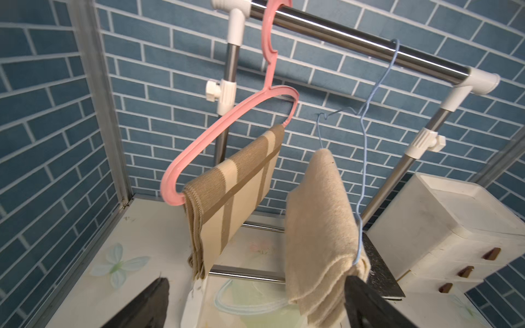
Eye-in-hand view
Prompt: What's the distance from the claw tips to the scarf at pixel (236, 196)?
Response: 25.2 centimeters

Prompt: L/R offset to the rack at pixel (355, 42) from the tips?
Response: right by 14.2 centimeters

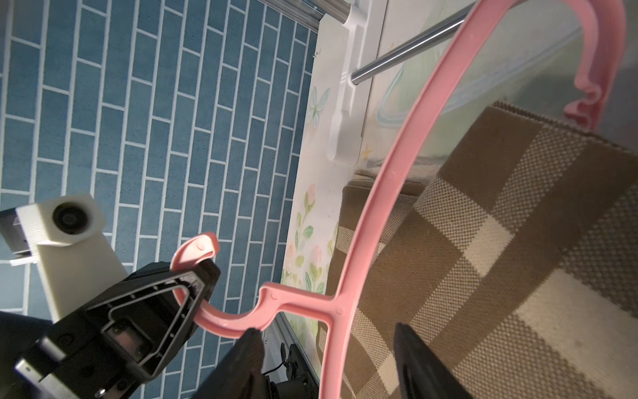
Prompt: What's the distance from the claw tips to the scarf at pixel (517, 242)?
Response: 12.6 centimeters

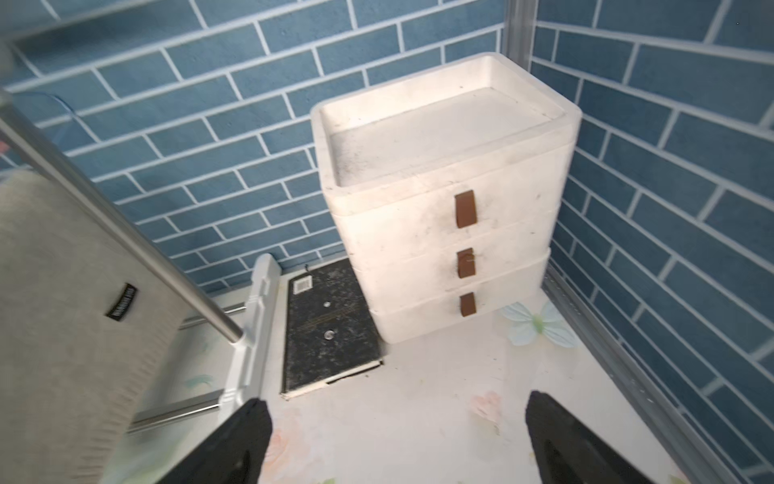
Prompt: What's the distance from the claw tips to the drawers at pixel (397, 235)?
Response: 20.9 centimeters

